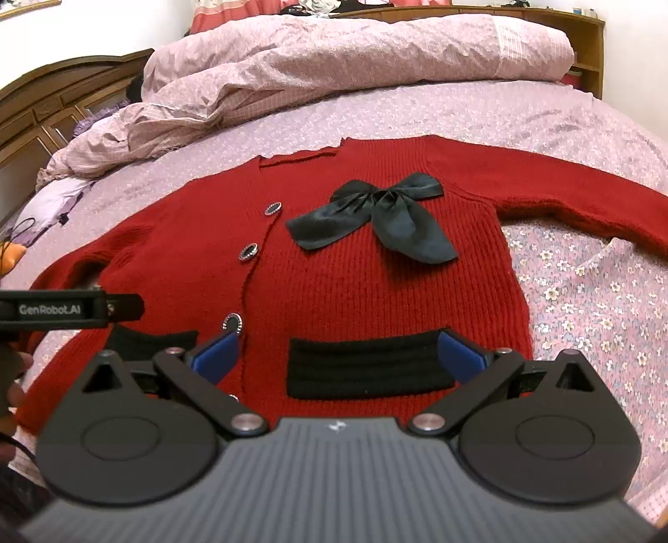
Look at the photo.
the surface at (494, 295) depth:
197 millimeters.
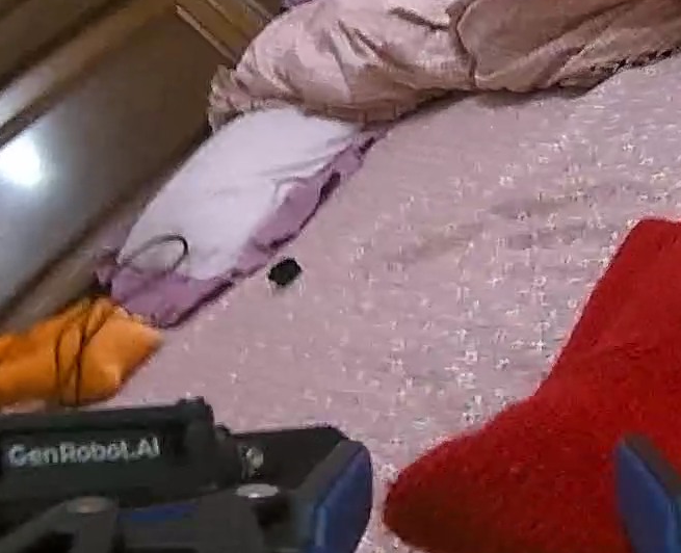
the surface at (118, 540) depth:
87 millimeters.
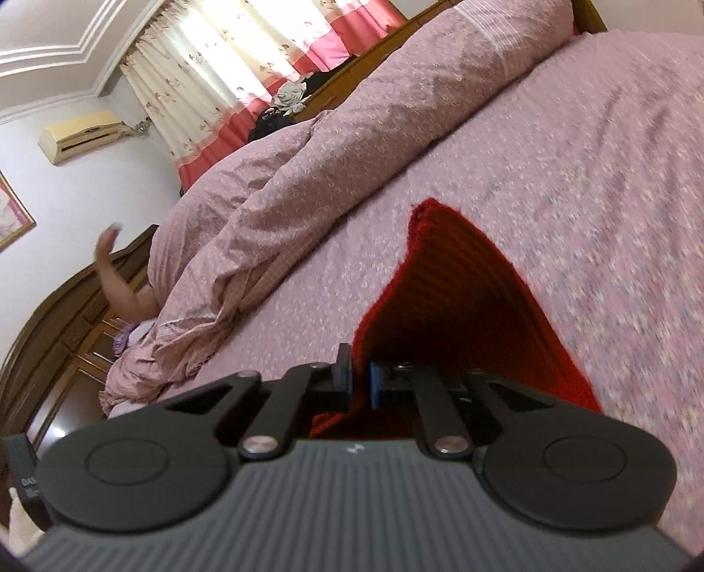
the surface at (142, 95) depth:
2136 millimeters.
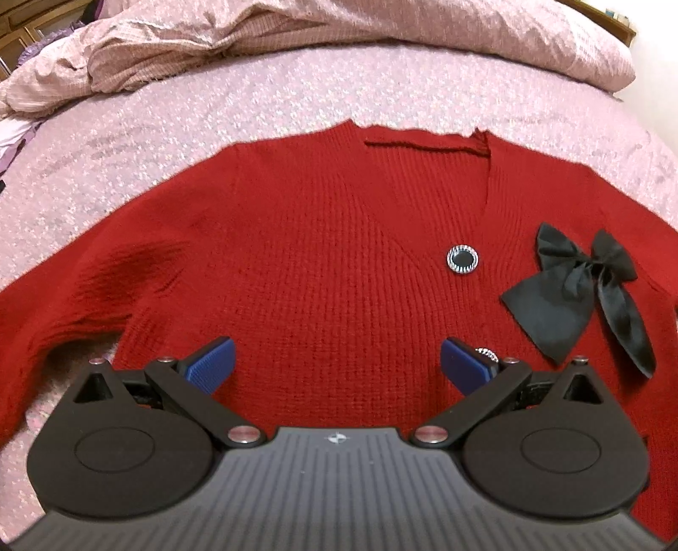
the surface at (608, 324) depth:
169 millimeters.
